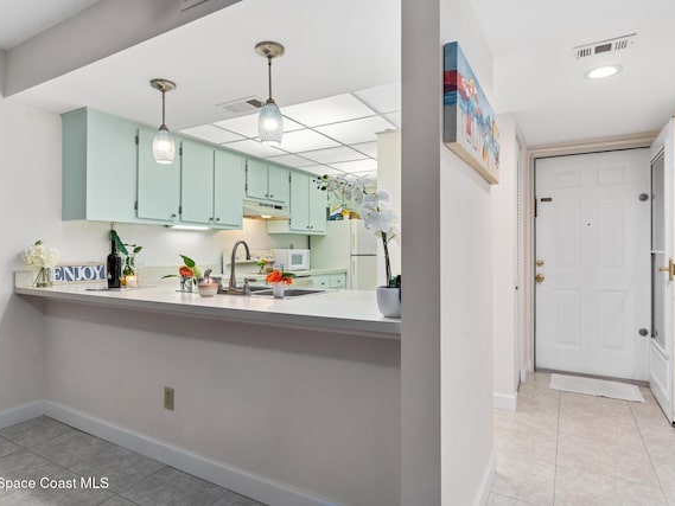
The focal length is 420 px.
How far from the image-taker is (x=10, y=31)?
2541 millimetres

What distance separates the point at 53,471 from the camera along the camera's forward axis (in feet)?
7.32

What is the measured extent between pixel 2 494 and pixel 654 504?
10.2ft

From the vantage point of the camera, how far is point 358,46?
2.14 meters

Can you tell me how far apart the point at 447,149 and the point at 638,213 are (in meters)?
3.39

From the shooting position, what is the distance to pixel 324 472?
71.9 inches

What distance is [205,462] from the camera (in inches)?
85.4

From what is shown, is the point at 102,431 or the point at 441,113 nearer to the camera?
the point at 441,113

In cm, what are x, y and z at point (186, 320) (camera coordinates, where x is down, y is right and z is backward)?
(37, -82, -226)

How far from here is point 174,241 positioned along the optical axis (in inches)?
163

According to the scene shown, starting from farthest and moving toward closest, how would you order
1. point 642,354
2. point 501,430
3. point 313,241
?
point 313,241 > point 642,354 > point 501,430

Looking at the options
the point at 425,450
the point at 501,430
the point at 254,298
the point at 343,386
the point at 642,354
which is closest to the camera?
the point at 425,450

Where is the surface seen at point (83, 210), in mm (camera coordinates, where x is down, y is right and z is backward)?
(-301, -1788, -2920)

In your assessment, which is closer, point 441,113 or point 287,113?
point 441,113

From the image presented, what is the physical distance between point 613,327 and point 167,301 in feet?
13.0

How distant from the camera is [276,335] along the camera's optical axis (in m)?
1.95

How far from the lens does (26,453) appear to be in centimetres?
242

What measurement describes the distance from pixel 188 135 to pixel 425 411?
132 inches

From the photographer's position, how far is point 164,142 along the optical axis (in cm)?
248

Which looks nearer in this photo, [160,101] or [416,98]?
[416,98]

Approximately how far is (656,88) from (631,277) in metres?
1.87

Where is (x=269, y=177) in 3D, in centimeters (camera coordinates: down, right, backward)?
(-90, -80, -495)

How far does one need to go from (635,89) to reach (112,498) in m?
3.83
